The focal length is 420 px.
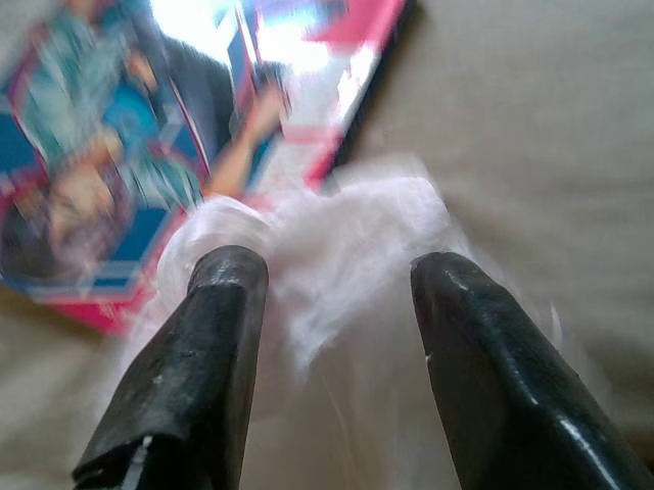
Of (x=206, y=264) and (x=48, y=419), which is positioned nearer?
(x=206, y=264)

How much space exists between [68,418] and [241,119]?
14.1 cm

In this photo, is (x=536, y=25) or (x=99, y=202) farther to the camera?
(x=536, y=25)

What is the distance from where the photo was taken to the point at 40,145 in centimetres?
17.5

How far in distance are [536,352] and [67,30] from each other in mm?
226

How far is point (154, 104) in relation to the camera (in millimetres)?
180

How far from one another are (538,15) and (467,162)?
0.085m

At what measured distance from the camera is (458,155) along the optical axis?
179 mm

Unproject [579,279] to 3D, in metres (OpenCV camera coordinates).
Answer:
(0.103, 0.014, 0.166)

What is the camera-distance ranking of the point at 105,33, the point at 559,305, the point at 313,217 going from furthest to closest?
the point at 105,33 > the point at 559,305 > the point at 313,217

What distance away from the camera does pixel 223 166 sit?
0.565ft

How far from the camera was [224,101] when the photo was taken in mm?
179

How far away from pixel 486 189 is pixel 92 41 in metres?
0.189

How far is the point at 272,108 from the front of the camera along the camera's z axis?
0.582 ft

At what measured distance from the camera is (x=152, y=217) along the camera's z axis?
16.9cm

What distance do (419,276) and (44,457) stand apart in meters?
0.170

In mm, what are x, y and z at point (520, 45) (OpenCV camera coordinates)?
(91, -93, 191)

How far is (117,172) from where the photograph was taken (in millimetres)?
173

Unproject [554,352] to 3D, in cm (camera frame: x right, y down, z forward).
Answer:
(3.5, 1.7, 6.2)

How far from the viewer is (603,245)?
0.169m

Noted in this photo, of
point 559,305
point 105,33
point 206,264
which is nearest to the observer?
point 206,264

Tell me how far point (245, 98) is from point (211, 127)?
20 mm
